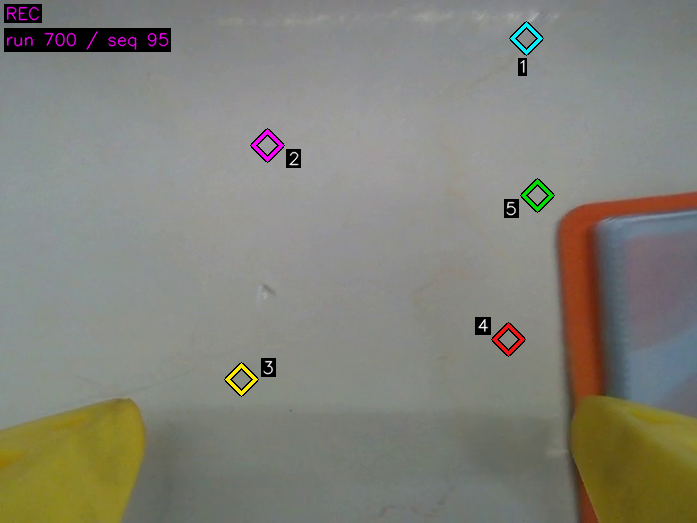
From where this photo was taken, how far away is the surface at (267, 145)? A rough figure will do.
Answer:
Looks like 112 millimeters.
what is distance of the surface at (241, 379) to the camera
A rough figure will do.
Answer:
Around 114 millimeters.
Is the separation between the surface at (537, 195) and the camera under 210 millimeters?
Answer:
yes
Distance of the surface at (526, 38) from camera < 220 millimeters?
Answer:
yes
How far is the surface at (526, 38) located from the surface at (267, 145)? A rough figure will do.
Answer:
About 72 millimeters apart.
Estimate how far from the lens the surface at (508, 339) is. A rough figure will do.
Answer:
Roughly 112 millimeters.
